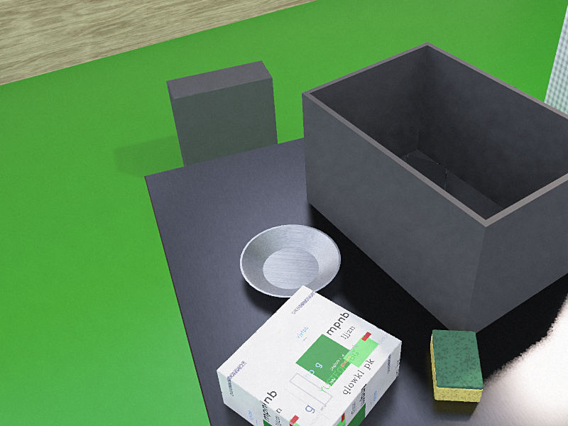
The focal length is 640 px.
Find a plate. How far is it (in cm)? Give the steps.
Pixel: (290, 260)
Edges: (242, 271), (338, 249)
Size in pixels = sqrt((338 - 242)^2 + (271 - 249)^2) = 98 px
Actual size: about 15.5 cm
Distance from the camera = focal length * actual size / size in pixels = 640 * 15.5 / 98 = 101.2 cm
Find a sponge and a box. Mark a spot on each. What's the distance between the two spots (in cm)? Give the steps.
Sponge: pixel (456, 366), depth: about 82.8 cm
Box: pixel (310, 366), depth: about 79.2 cm
Offset across the image: about 18.9 cm
Depth offset = 82.8 - 79.2 = 3.6 cm
Distance = sqrt(offset across the image^2 + depth offset^2) = sqrt(18.9^2 + 3.6^2) = 19.2 cm
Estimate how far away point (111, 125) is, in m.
3.092
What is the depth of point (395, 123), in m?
1.149
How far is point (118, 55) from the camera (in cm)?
362.4
